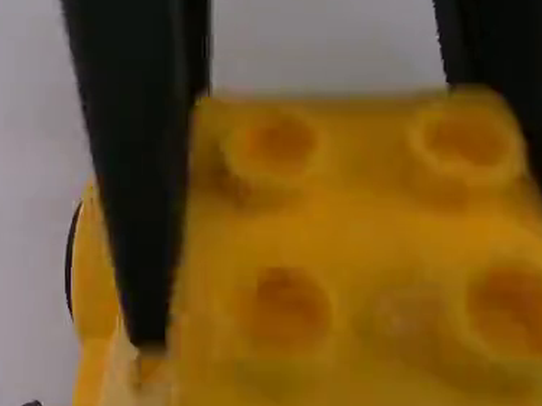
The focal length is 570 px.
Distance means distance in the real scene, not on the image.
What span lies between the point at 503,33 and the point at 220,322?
4.9cm

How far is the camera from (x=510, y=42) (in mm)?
68

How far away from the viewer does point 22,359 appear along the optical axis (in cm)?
11.0

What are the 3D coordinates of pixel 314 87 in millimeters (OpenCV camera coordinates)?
(11, -31, 157)

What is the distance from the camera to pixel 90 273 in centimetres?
8.9

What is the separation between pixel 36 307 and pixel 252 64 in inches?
3.48

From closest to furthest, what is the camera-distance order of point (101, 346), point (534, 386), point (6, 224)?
point (534, 386), point (101, 346), point (6, 224)

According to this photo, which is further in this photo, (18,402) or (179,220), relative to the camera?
(18,402)

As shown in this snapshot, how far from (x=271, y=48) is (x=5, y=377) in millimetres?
112

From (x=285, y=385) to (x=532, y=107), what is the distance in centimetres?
3.5

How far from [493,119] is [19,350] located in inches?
3.91

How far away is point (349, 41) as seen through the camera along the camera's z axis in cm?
16.9

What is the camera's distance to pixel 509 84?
0.218ft

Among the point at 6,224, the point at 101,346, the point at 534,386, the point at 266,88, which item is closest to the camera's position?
the point at 534,386

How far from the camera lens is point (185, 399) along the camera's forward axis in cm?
4.3

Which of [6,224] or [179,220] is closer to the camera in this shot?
[179,220]

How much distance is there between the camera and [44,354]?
11.1 centimetres

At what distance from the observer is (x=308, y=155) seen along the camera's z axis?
55 mm

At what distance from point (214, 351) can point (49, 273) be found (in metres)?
0.089

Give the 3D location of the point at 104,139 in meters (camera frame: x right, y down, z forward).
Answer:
(-0.014, -0.005, 0.046)

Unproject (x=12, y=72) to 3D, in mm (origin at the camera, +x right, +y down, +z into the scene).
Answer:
(-75, -37, 158)

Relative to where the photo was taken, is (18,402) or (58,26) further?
(58,26)

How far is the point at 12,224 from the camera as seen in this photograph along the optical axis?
0.128m
